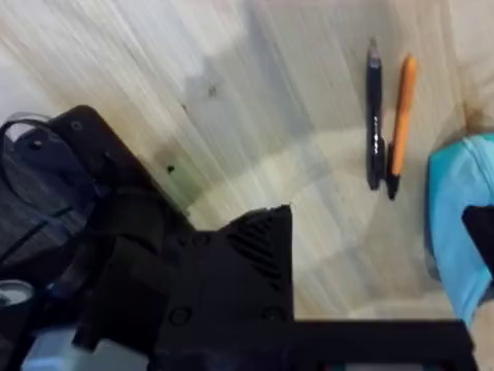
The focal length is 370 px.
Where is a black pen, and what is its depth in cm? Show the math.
Position in the image: (376, 168)
Opposite edges: (371, 40), (377, 189)
Apparent size = √((377 - 371)² + (189 - 40)²) = 149 px
Physical size ≈ 14.3 cm
Depth = focal length · physical size / apparent size = 370 · 14.3 / 149 = 35.5 cm
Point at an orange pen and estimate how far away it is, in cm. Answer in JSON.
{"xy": [396, 145], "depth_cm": 35.8}
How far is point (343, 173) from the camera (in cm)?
37.4
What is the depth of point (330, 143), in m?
0.35
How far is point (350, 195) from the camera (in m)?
0.39
